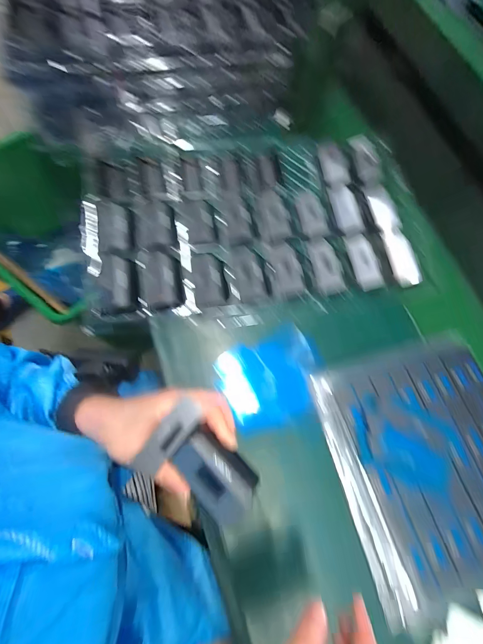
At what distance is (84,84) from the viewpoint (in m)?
0.397

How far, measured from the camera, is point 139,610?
346 millimetres

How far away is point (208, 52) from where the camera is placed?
0.402 m

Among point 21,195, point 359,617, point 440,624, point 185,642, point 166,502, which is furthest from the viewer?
point 21,195

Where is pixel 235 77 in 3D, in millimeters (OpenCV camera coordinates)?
(-8, -368, 428)

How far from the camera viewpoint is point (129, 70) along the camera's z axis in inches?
15.34

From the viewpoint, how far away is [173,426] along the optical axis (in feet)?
0.804

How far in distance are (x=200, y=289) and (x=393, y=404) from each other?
0.281m

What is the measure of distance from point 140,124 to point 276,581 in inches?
26.27

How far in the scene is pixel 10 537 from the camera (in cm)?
16.6

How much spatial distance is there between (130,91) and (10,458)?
0.481m

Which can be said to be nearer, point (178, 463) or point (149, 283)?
point (178, 463)

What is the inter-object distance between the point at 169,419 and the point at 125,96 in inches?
18.20

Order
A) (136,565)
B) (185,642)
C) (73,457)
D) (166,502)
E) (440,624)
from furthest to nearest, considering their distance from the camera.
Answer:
1. (166,502)
2. (185,642)
3. (136,565)
4. (440,624)
5. (73,457)

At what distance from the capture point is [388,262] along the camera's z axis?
423 mm

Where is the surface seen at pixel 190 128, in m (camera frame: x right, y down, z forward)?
(-0.087, -0.328, 0.481)

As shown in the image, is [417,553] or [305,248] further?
[305,248]

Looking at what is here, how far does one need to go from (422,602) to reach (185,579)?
316 millimetres

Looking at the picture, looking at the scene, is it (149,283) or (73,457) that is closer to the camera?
(73,457)

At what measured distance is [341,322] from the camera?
1.294 feet

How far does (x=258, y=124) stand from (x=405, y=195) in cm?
28.0

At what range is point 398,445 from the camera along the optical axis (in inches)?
12.60

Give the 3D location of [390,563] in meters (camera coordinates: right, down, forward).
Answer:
(0.154, 0.250, 0.293)
